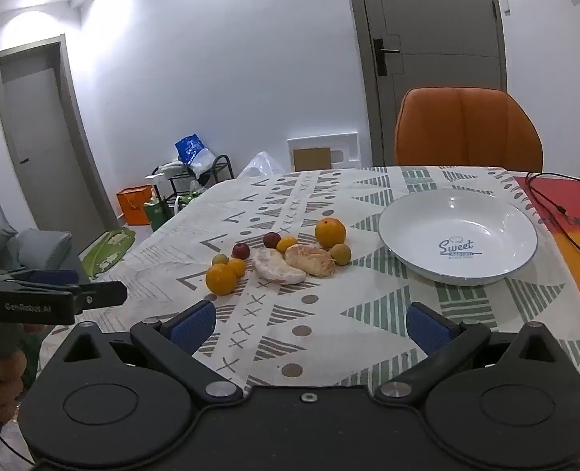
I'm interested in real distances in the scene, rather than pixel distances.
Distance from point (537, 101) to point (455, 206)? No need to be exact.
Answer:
1222 mm
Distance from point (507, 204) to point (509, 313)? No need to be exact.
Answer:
175 mm
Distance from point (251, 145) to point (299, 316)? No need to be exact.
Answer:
1834 mm
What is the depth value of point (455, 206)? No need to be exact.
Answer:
384 mm
